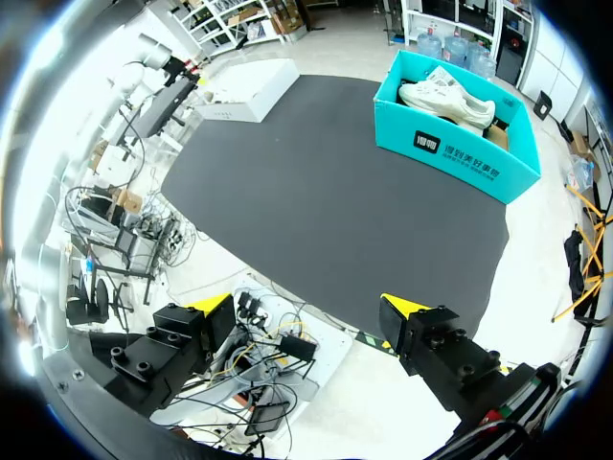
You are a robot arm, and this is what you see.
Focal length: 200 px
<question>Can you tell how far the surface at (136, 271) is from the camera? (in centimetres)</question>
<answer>143.7 centimeters</answer>
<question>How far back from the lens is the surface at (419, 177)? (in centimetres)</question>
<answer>42.1 centimeters</answer>
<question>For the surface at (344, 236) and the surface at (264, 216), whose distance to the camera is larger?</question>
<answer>the surface at (264, 216)</answer>
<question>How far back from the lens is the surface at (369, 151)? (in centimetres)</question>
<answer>47.7 centimeters</answer>
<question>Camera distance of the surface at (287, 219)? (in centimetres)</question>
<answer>48.9 centimeters</answer>
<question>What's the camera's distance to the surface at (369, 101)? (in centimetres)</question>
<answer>52.7 centimeters</answer>
